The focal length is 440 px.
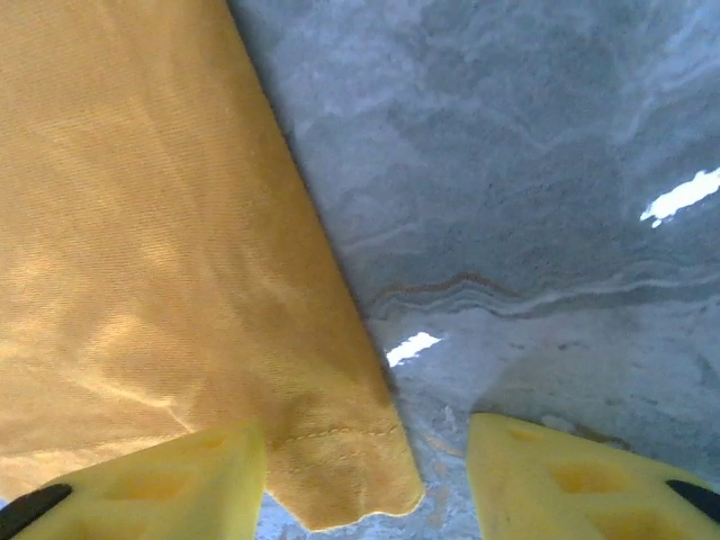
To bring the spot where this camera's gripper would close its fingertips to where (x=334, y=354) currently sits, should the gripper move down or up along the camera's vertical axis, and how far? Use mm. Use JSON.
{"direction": "up", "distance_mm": 18}

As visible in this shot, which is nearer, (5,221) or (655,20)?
(655,20)

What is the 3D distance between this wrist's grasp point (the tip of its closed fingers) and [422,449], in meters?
0.014

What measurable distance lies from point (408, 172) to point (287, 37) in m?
0.028

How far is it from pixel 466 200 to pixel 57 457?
0.153 m

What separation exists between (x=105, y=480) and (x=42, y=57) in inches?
2.93

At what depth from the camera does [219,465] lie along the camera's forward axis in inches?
2.82

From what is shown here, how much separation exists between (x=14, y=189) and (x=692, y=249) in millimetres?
130

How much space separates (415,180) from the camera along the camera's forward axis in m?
0.072

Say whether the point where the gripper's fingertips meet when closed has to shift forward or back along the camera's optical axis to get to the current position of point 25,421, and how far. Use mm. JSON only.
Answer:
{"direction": "forward", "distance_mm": 44}

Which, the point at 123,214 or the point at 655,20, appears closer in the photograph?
the point at 655,20

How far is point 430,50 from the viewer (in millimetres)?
63

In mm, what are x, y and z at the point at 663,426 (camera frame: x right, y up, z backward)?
(55, -28, -79)

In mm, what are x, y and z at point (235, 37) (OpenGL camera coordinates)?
(-20, 37, -68)

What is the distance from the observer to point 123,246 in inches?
3.70

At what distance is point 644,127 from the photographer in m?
0.060

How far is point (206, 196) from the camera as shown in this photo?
0.082 m

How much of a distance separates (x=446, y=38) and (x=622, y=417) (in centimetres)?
7.3

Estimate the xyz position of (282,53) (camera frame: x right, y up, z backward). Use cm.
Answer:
(-1.2, 3.4, -6.9)

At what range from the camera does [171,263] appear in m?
0.092

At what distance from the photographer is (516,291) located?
76 millimetres

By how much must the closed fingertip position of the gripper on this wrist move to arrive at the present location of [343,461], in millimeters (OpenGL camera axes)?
(-5, -8, -7)

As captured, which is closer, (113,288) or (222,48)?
(222,48)

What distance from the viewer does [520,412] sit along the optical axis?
8.6 centimetres

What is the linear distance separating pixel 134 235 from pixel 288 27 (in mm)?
53
